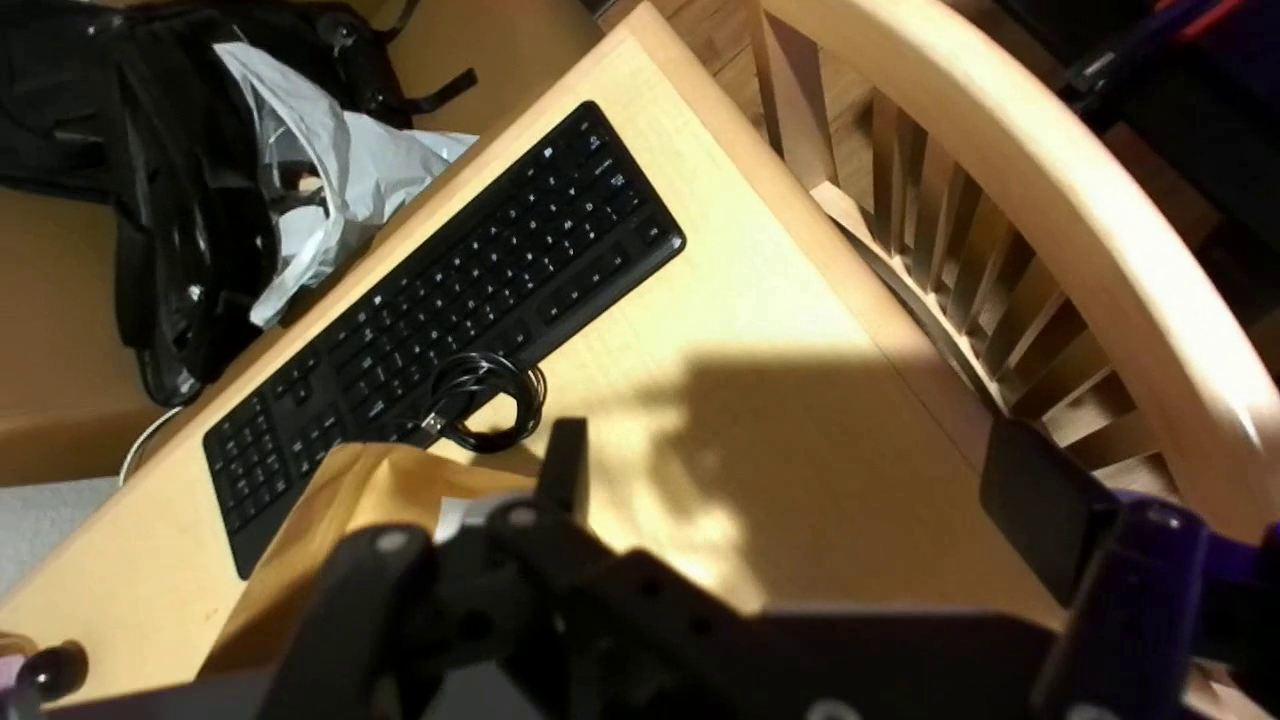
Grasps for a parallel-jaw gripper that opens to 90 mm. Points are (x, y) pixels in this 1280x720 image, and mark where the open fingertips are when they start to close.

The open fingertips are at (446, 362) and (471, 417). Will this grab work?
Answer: Yes

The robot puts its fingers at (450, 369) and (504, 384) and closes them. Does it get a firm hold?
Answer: No

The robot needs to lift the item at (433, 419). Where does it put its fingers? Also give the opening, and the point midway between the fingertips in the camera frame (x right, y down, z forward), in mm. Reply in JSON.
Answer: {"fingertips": [[453, 346], [487, 416]], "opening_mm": 60, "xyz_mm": [-122, 13, 510]}

